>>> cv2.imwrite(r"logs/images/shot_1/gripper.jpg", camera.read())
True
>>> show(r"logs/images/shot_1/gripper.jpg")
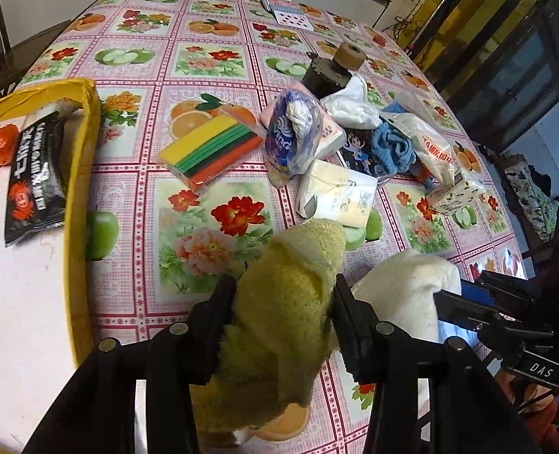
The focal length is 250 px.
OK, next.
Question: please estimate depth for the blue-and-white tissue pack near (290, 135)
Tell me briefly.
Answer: The blue-and-white tissue pack near (290, 135) sits 173 millimeters from the camera.

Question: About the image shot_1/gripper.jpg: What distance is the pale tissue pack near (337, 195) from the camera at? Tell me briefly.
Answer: The range from the camera to the pale tissue pack near (337, 195) is 207 millimeters.

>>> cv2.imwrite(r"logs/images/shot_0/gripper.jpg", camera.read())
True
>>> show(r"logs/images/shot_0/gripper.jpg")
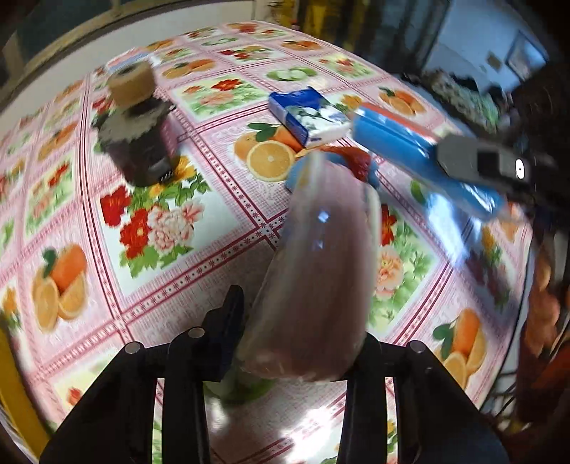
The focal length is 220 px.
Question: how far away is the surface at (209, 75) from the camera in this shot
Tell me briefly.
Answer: The camera is separated from the surface at (209, 75) by 250 millimeters.

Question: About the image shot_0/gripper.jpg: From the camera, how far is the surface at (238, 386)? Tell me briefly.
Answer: The surface at (238, 386) has a depth from the camera of 107 millimeters.

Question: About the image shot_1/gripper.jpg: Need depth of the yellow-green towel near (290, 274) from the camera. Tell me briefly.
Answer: The distance between the lens and the yellow-green towel near (290, 274) is 98 millimeters.

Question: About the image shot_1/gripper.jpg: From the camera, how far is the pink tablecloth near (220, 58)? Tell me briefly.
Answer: Along the camera's viewing axis, the pink tablecloth near (220, 58) is 283 millimeters out.

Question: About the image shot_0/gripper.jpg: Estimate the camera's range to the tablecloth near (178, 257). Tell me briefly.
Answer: In camera coordinates, the tablecloth near (178, 257) has a depth of 139 millimeters.

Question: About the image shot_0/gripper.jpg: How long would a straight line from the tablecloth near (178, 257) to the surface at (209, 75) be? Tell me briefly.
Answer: The 3D distance between the tablecloth near (178, 257) and the surface at (209, 75) comes to 273 millimeters.

